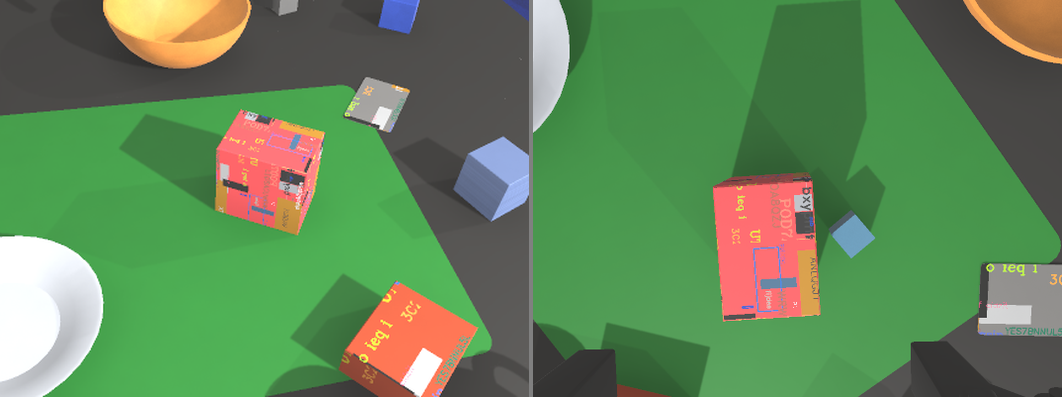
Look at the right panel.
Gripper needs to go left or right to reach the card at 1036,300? right
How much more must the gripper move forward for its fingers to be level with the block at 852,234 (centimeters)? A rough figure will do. 20
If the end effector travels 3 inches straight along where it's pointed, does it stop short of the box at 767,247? yes
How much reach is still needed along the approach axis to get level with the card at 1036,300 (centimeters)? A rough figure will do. 22
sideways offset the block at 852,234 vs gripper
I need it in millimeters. right 46
